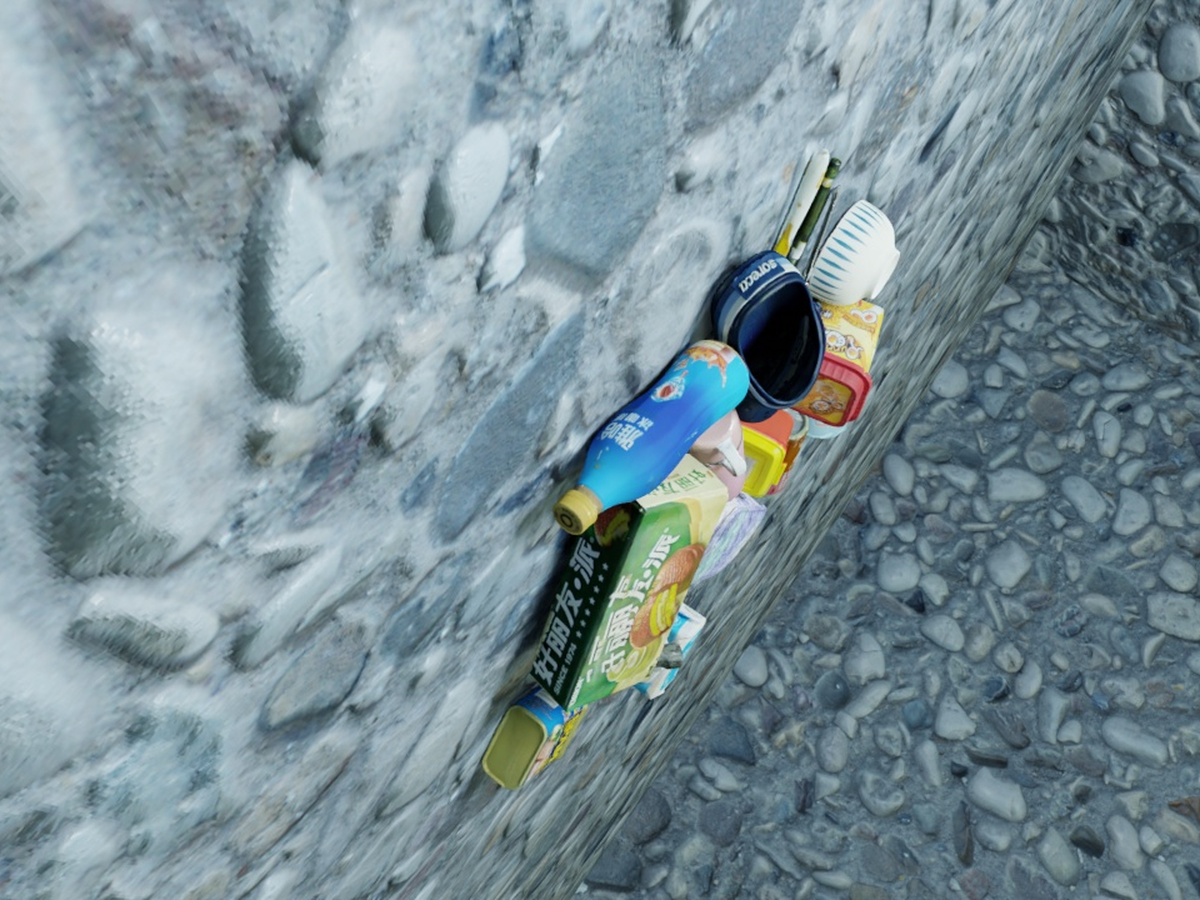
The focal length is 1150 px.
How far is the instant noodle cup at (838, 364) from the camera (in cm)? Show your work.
Opposite edges: (863, 300), (833, 427)
True size parallel to the image plane ≈ 15.0 cm
Size in pixels = √((863 − 833)² + (427 − 300)²) = 130 px
Depth = focal length × true size / size in pixels = 1150 × 15.0 / 130 = 132.7 cm
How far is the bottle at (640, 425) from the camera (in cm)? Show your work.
Opposite edges: (567, 533), (747, 367)
True size parallel to the image plane ≈ 19.6 cm
Size in pixels = √((747 − 567)² + (533 − 367)²) = 245 px
Depth = focal length × true size / size in pixels = 1150 × 19.6 / 245 = 92.0 cm
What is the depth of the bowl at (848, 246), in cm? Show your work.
Opposite edges: (881, 210), (821, 303)
True size parallel to the image plane ≈ 12.0 cm
Size in pixels = √((881 − 821)² + (303 − 210)²) = 111 px
Depth = focal length × true size / size in pixels = 1150 × 12.0 / 111 = 124.3 cm
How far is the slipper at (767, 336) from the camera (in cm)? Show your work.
Opposite edges: (748, 259), (792, 406)
True size parallel to the image plane ≈ 14.0 cm
Size in pixels = √((792 − 748)² + (406 − 259)²) = 153 px
Depth = focal length × true size / size in pixels = 1150 × 14.0 / 153 = 105.2 cm
